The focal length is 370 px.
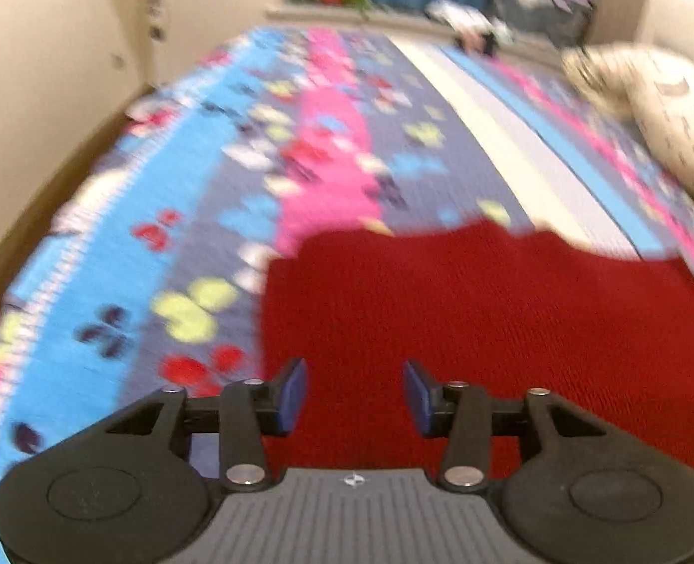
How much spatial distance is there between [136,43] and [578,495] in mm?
2200

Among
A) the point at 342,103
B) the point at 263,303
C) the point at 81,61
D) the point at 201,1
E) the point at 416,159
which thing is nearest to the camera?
the point at 263,303

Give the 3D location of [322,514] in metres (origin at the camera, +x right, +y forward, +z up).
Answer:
(-0.004, 0.051, -0.037)

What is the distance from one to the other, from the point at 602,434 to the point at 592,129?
121.7 centimetres

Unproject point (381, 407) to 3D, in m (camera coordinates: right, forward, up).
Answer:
(0.022, 0.231, -0.081)

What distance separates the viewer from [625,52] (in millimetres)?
956

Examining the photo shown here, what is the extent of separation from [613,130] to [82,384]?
4.934 ft

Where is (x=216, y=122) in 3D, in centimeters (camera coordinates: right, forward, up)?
(-21.5, 54.1, 26.0)

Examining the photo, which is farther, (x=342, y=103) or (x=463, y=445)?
(x=342, y=103)

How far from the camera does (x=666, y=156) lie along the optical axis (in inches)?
31.32

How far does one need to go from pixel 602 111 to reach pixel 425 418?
64.49 inches

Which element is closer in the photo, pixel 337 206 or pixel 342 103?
pixel 337 206

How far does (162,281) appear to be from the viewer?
0.997 ft

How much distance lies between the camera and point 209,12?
4.766ft

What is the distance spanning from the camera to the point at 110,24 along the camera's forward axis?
119.3 cm

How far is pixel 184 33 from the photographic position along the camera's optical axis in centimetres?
149.9

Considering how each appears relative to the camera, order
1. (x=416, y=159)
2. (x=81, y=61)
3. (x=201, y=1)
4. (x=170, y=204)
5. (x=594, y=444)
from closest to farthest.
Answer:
(x=594, y=444)
(x=170, y=204)
(x=416, y=159)
(x=81, y=61)
(x=201, y=1)

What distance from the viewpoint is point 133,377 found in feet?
0.776

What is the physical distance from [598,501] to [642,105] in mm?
1440

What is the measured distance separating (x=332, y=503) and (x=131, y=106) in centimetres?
221.3

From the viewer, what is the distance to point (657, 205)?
24.49 inches

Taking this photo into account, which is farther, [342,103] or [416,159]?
[342,103]

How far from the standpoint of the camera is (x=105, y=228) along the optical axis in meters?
0.340
